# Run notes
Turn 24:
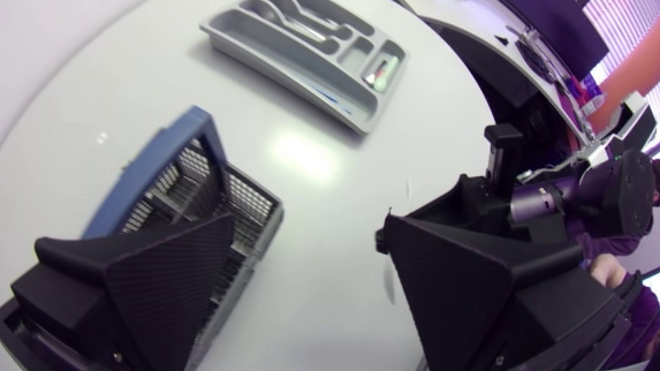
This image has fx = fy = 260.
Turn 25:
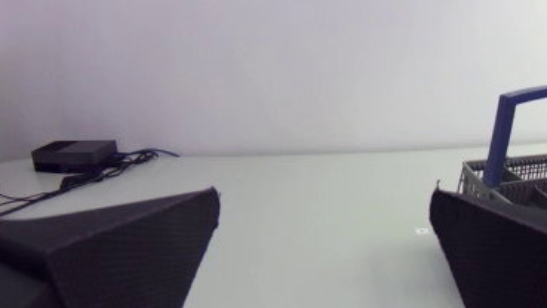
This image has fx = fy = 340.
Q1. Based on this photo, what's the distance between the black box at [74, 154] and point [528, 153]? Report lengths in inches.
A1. 43.9 inches

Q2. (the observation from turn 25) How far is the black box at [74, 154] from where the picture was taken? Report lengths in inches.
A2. 28.7 inches

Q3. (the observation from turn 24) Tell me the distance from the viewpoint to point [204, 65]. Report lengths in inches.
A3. 15.4 inches

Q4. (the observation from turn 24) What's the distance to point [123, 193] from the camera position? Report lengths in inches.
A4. 4.1 inches

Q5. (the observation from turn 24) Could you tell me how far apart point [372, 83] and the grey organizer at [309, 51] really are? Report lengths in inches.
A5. 5.6 inches

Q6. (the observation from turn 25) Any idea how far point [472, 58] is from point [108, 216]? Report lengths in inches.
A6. 33.6 inches

